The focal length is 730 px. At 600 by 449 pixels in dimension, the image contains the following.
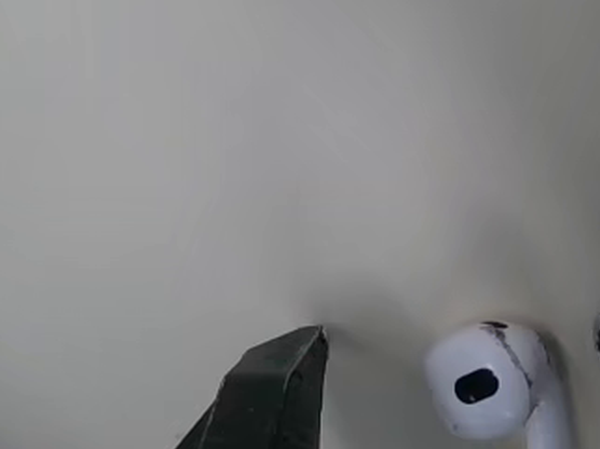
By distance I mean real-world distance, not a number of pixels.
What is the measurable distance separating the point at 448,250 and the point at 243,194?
0.029m

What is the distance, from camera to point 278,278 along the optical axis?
4.12 inches

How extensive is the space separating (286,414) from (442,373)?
2.8cm

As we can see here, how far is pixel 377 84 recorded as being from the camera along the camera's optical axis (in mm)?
92

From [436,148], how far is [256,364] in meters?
0.035

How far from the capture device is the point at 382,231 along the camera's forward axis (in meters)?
0.098

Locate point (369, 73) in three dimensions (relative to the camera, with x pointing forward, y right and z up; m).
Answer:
(0.092, 0.009, 0.019)

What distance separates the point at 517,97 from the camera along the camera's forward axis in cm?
8.7

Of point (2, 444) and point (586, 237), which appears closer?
point (586, 237)

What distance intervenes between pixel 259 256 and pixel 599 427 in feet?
0.175

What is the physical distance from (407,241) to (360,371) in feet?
0.070

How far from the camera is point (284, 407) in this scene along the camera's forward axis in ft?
0.243

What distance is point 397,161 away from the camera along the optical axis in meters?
0.094

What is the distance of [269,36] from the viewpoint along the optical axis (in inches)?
3.71

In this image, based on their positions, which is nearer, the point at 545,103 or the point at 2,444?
the point at 545,103

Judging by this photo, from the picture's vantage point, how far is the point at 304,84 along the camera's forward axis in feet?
0.311

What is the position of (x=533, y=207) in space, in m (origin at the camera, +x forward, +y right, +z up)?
(0.090, 0.030, 0.002)

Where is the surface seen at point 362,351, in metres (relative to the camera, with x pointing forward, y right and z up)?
(0.104, 0.009, -0.018)

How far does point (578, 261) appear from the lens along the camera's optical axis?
0.297 feet

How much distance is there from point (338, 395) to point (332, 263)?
0.067ft
